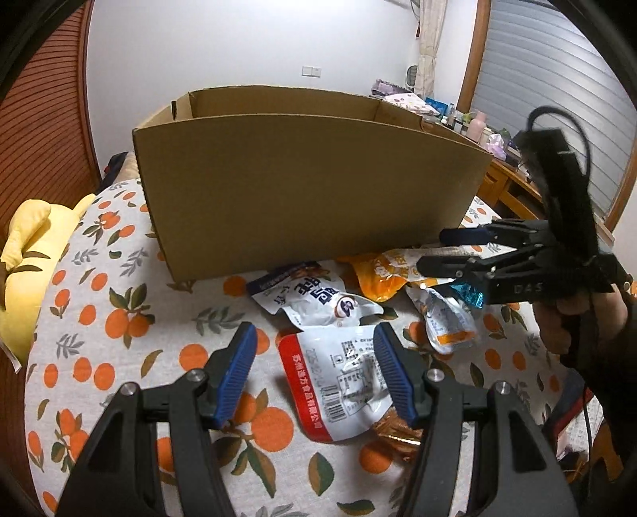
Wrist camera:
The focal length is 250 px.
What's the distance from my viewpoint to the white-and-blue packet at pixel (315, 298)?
around 6.1 inches
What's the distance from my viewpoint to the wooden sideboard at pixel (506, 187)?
around 39.8 inches
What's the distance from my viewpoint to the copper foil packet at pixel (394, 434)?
around 4.1 inches
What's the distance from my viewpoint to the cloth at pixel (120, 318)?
around 5.5 inches
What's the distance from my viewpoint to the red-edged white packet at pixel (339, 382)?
around 4.7 inches
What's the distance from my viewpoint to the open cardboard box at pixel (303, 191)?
around 6.1 inches
